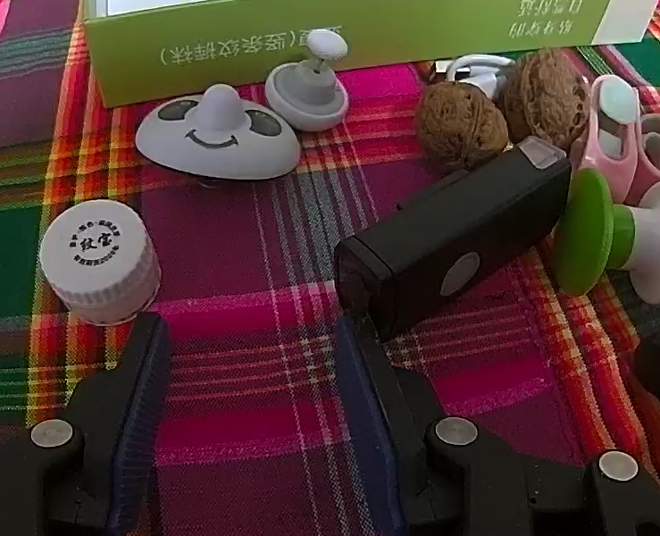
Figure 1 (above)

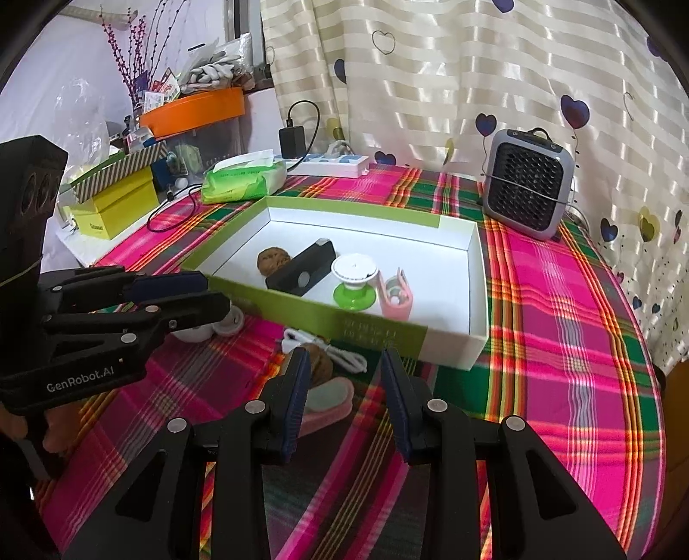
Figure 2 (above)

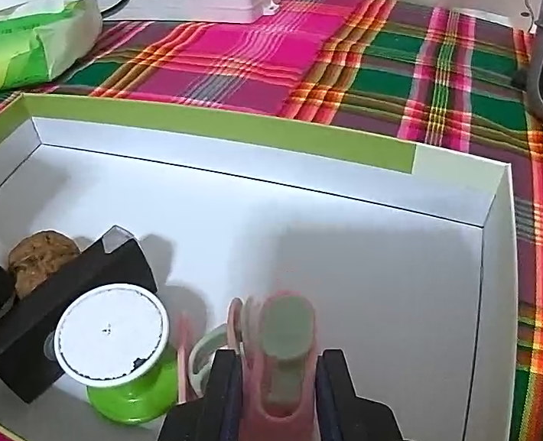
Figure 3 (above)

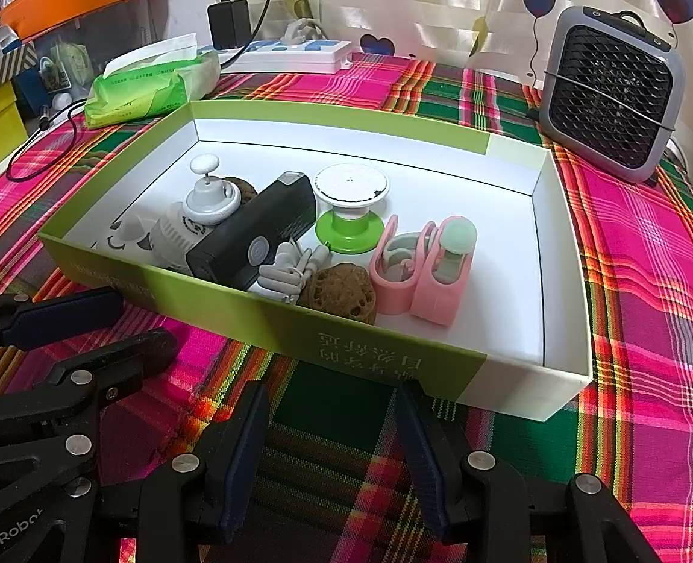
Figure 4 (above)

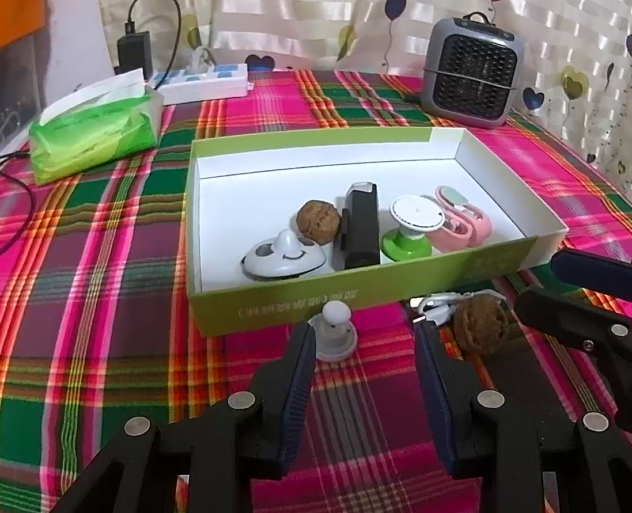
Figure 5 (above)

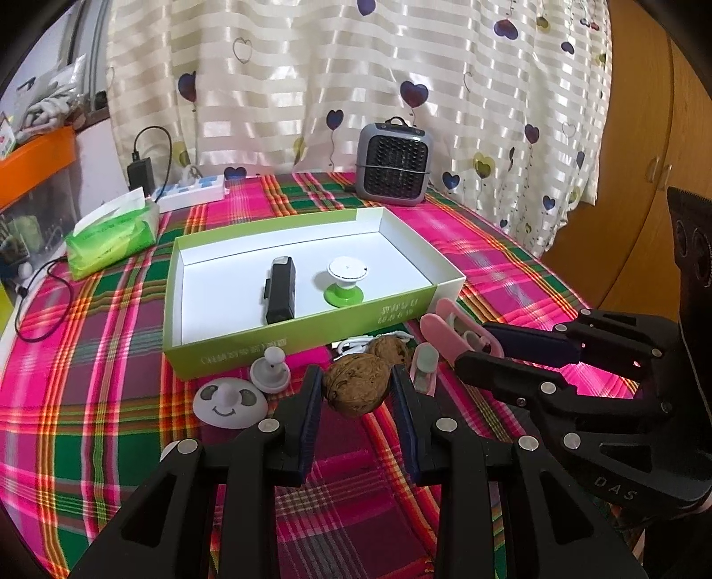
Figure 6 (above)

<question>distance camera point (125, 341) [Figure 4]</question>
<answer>0.112 m</answer>
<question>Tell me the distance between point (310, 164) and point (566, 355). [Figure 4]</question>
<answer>0.177 m</answer>
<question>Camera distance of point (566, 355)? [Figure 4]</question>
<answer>0.116 m</answer>
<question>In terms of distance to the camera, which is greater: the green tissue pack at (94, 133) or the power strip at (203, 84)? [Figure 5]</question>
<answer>the power strip</answer>
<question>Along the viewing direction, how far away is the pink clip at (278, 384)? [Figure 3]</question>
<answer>0.122 m</answer>
